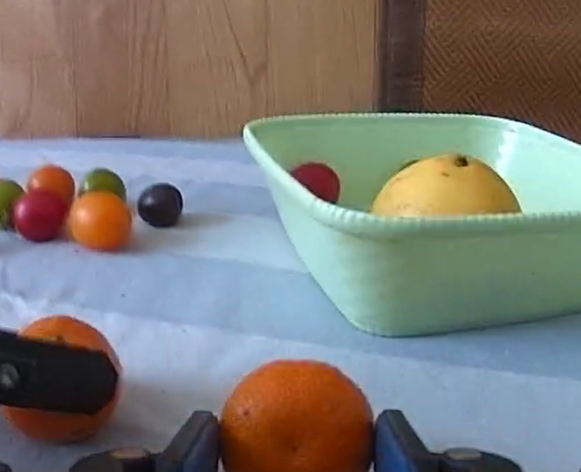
Can you tell how far pixel (420, 408) is from the camera?
=> 20.6 cm.
Quick sanity check: pixel (265, 79) more than 40 cm out from the camera? Yes or no?
=> Yes.
Roughly how far is pixel (416, 155) from pixel (107, 440) in the actual scene?
=> 25.6 cm.
How far is pixel (568, 101) from pixel (269, 294)?
=> 32.6 cm.
Does the gap between the lens and pixel (568, 101) exceed 70 cm? Yes or no?
=> No.
Pixel (107, 440) is how far from the camera?
=> 18.9 cm.
